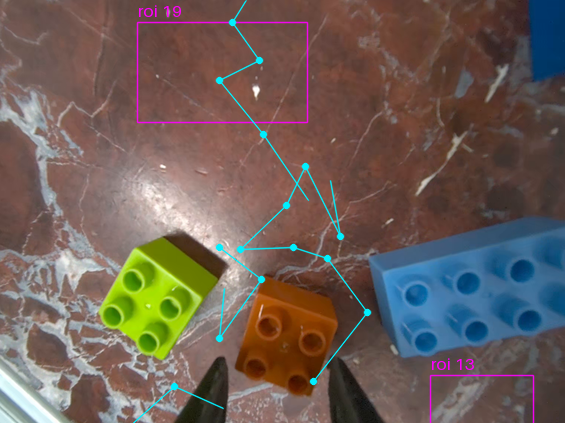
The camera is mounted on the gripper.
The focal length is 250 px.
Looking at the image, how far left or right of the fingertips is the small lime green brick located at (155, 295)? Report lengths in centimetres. left 4.7
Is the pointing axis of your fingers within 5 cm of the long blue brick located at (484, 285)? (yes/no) no
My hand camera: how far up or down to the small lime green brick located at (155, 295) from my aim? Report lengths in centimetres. up 2.2
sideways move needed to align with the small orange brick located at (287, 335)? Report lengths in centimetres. right 0.3
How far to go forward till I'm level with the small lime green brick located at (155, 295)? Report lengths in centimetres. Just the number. 1.2
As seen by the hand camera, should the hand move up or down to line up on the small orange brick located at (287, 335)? up
